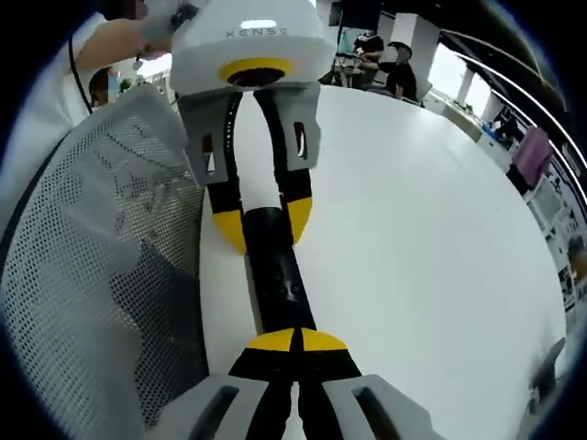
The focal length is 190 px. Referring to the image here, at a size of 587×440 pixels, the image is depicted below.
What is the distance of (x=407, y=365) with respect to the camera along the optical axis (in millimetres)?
123

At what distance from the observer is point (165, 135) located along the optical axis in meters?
0.189

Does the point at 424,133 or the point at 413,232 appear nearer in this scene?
the point at 413,232

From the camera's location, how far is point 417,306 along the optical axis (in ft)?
0.508

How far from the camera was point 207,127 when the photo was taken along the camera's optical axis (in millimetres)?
102

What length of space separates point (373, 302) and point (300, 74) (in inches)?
7.16

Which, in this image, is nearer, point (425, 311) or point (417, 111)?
point (425, 311)

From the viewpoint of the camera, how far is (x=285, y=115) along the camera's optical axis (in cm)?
11.5

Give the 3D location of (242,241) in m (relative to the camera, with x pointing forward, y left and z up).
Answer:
(0.168, 0.045, -0.006)

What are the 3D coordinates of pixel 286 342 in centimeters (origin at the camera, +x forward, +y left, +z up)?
(8.6, 0.4, -5.4)

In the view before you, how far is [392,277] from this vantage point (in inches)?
6.77

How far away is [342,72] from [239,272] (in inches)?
83.08

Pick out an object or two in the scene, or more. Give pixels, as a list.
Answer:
- basket [100,266]

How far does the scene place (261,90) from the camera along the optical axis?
104 mm

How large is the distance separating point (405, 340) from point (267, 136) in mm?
343

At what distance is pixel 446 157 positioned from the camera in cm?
34.0

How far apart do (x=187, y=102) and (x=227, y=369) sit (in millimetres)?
193

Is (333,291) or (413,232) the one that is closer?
(333,291)
